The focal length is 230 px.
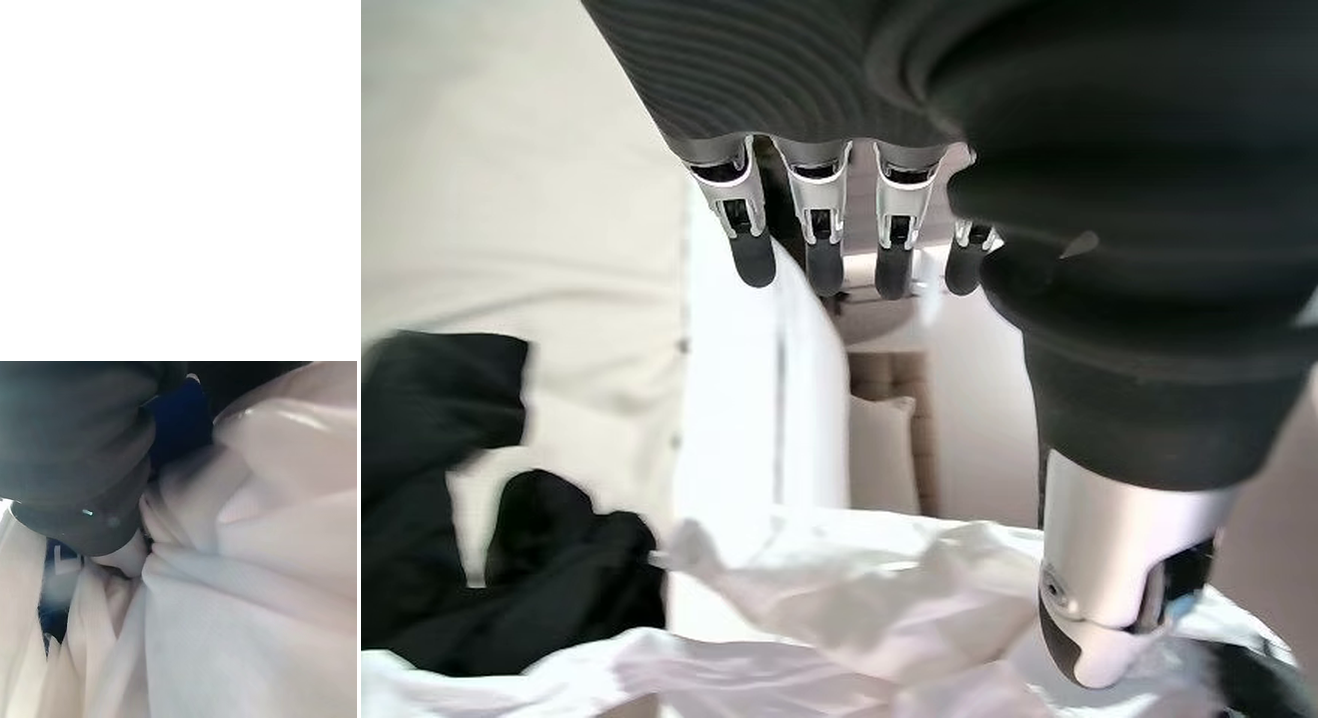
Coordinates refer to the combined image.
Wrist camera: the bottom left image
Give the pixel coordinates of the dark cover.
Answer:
(67, 449)

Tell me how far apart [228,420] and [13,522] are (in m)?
0.068

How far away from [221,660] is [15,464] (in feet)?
0.216

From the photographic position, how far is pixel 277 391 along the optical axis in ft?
0.238

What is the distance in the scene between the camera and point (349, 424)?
0.057m

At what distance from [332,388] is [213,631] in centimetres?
6.8

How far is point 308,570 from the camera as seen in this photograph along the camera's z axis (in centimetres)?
5.3

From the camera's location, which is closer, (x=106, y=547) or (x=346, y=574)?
(x=346, y=574)

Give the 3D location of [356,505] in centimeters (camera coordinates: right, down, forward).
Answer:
(3.7, -0.7, 5.3)

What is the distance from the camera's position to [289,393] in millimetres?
71

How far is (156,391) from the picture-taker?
61 mm

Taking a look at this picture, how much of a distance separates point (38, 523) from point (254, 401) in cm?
7.2

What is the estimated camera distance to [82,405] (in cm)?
4.7

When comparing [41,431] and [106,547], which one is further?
[106,547]

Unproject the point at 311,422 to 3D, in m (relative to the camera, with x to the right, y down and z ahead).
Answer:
(0.032, -0.028, 0.061)

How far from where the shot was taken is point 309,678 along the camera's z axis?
47 mm

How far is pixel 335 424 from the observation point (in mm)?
59
